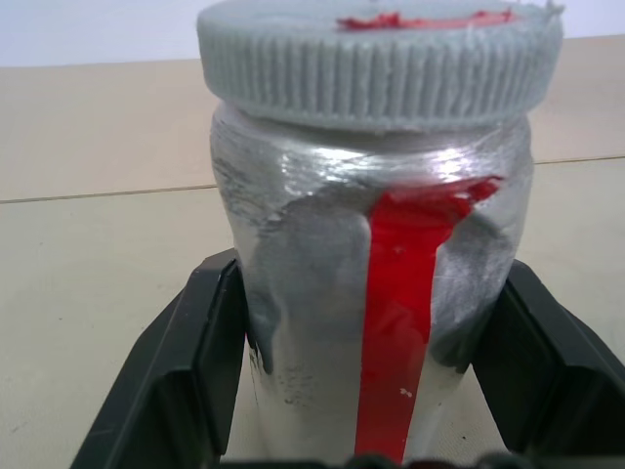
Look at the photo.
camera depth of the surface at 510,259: 7 cm.
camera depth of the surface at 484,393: 8 cm.
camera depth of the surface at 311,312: 6 cm.
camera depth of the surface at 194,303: 7 cm.
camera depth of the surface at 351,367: 7 cm.
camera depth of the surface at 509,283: 7 cm.
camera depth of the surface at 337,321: 6 cm.
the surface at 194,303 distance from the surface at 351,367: 3 cm.
